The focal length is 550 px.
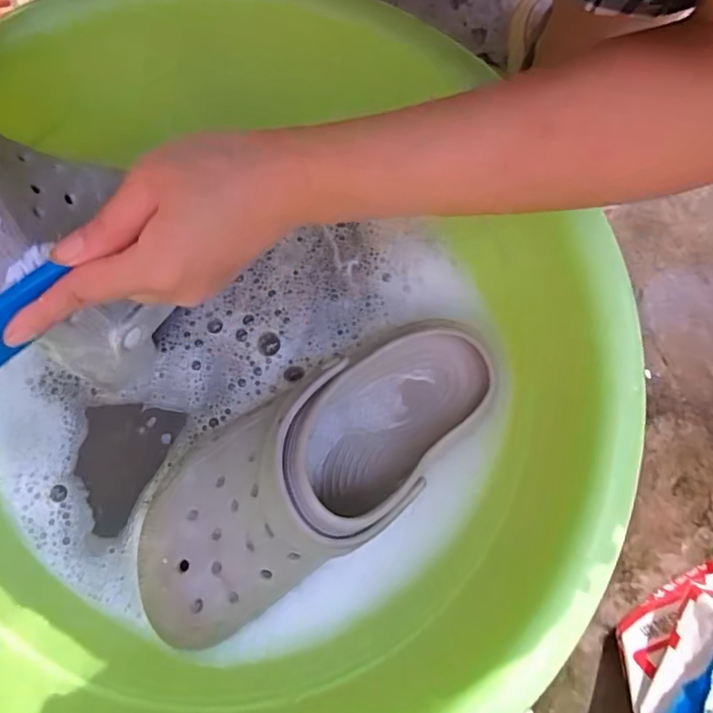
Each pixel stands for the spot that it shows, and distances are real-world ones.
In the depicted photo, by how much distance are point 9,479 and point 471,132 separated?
1.243 feet

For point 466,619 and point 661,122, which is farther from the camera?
point 466,619

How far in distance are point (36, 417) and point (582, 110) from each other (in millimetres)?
391

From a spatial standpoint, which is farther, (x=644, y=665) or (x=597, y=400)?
(x=644, y=665)

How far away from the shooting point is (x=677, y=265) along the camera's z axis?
1.692 feet

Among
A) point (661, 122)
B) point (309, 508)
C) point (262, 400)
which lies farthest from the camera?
point (262, 400)

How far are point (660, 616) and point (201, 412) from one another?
15.10 inches

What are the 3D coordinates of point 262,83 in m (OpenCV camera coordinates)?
(-0.060, -0.173, 0.331)

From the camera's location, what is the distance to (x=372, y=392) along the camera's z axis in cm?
40.0

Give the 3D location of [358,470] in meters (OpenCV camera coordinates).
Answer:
(-0.001, 0.076, 0.393)

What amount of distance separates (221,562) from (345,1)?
349 millimetres

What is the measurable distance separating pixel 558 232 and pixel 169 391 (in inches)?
11.15

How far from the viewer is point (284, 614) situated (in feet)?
1.286

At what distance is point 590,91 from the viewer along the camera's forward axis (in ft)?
0.677

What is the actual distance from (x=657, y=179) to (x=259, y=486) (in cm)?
25.7

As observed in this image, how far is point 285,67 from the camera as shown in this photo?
1.077 ft

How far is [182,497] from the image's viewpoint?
1.180 ft

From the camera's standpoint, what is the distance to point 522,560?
325mm

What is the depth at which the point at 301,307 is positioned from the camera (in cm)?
41.4

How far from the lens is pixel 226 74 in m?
0.326

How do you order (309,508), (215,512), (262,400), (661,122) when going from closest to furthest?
(661,122), (309,508), (215,512), (262,400)

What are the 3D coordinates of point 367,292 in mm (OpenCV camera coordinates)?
(6, -51, 417)

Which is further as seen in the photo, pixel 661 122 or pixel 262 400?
pixel 262 400
